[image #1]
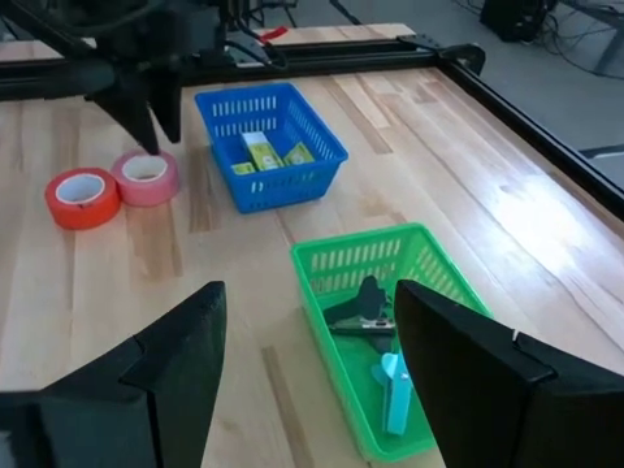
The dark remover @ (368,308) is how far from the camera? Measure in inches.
11.8
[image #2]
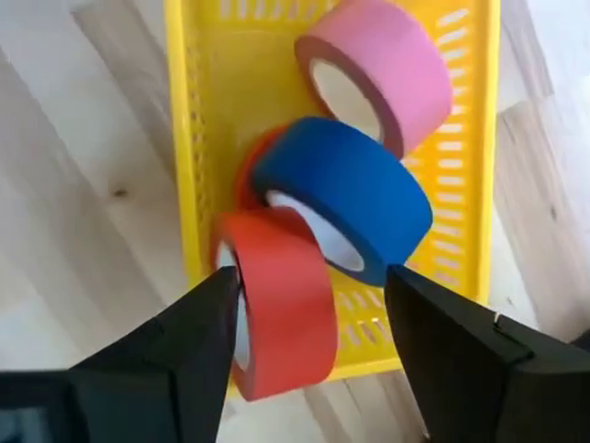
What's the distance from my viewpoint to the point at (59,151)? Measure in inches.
6.5
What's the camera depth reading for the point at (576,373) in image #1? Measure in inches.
2.5
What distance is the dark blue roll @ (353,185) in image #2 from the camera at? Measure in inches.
4.4
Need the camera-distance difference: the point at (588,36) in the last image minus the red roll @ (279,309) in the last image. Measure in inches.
4.4
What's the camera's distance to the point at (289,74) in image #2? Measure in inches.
7.1
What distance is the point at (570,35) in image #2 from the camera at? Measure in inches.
8.5
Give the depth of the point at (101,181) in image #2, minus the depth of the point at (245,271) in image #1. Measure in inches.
-7.4
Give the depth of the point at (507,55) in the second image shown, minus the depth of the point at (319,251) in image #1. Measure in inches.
-4.2
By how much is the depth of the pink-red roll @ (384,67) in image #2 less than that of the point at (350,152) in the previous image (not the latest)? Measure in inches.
15.0
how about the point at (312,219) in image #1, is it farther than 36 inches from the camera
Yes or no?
No.
